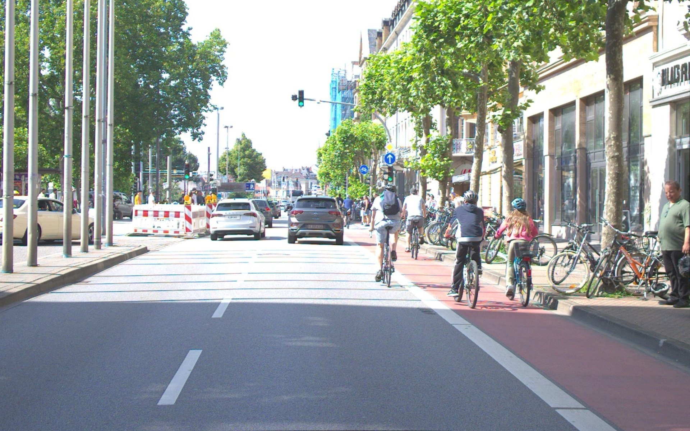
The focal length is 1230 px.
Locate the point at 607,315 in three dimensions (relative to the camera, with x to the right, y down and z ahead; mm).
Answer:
(3307, 1300, 15353)

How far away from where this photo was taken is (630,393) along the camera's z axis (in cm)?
988

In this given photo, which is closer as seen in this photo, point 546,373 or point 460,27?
point 546,373

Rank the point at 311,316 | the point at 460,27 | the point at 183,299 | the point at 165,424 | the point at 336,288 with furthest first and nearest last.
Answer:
the point at 460,27
the point at 336,288
the point at 183,299
the point at 311,316
the point at 165,424

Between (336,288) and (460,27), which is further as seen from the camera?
(460,27)

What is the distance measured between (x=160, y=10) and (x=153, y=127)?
7.17 m

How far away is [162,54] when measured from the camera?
78376 millimetres

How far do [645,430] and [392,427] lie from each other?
1.72 m

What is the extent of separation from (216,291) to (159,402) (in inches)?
396

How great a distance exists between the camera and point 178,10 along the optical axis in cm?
7928

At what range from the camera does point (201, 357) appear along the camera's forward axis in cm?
1145

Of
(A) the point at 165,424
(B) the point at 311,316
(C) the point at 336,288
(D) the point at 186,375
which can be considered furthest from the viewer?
(C) the point at 336,288

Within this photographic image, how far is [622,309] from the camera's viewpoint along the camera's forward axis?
16.3 m

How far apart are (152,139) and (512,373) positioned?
2688 inches

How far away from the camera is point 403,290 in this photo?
785 inches

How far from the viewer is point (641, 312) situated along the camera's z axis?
51.9 feet

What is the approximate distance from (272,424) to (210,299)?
9417mm

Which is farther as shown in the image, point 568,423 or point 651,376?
point 651,376

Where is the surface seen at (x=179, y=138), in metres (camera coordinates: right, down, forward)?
(-9.90, -4.38, 74.89)

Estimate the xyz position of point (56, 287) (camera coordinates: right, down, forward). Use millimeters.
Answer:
(-4527, 1206, 19483)

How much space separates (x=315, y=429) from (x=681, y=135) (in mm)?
23723

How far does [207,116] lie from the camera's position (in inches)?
2937

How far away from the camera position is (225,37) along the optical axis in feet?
247
